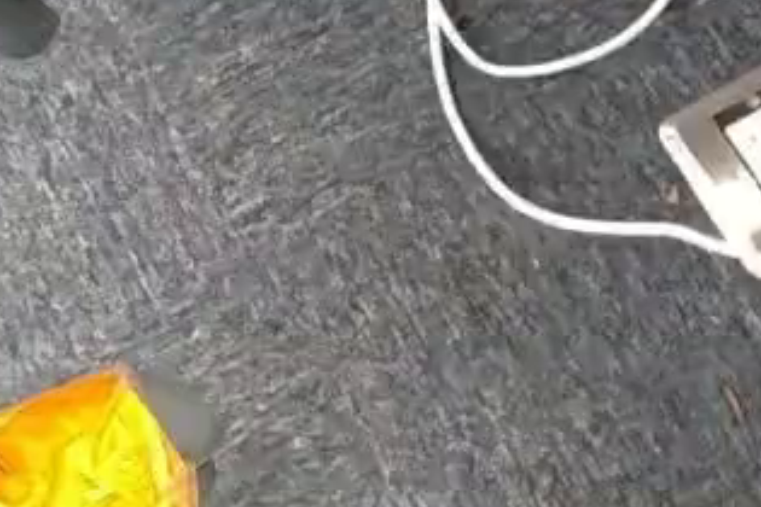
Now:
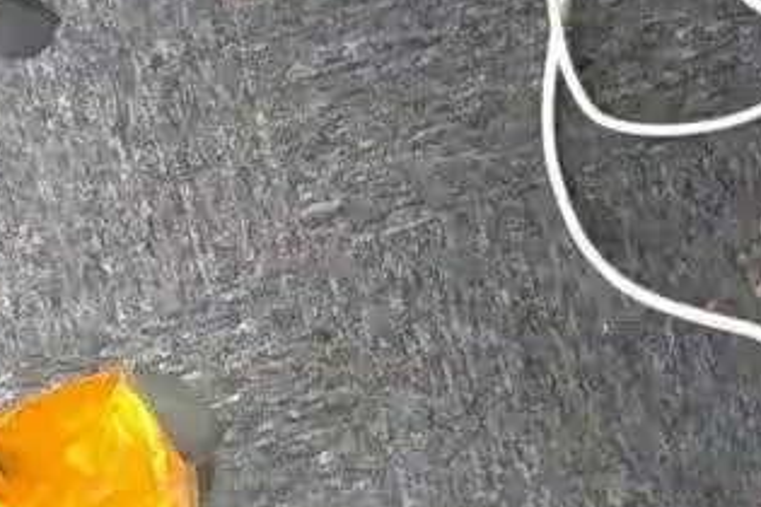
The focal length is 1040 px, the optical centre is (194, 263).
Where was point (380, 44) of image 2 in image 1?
[274, 43]
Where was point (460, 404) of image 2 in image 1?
[416, 364]
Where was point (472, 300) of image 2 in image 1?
[406, 263]
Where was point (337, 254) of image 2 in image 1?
[271, 246]
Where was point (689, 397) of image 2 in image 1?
[629, 311]
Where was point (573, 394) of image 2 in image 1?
[520, 332]
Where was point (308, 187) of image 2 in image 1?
[232, 189]
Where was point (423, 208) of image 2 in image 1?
[343, 186]
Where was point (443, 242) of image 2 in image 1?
[368, 214]
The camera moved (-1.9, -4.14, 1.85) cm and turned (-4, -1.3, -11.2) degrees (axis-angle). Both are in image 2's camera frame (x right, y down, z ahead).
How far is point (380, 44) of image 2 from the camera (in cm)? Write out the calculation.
Same point in image 1: (274, 43)
Lens distortion: small
Corrected for the turn = (274, 43) rotated by (4, 1.3, 11.2) degrees = (348, -12)
Parallax in y = -12 - 44 = -56 px
Pixels from centre = -12 - 263 = -275 px
Depth = (focal length * move down - pixels from centre * move ahead) / parallax = (1040 * (-4.14) - (-275) * 1.85) / (-56) = (-4305.6 - (-508.75)) / (-56) = -3796.85 / (-56) = 67.8 cm
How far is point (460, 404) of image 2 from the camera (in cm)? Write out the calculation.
Same point in image 1: (416, 364)
Lens distortion: small
Corrected for the turn = (416, 364) rotated by (4, 1.3, 11.2) degrees = (422, 335)
Parallax in y = 335 - 404 = -69 px
Pixels from centre = 335 - 263 = 72 px
Depth = (focal length * move down - pixels from centre * move ahead) / parallax = (1040 * (-4.14) - 72 * 1.85) / (-69) = (-4305.6 - 133.2) / (-69) = -4438.8 / (-69) = 64.3 cm
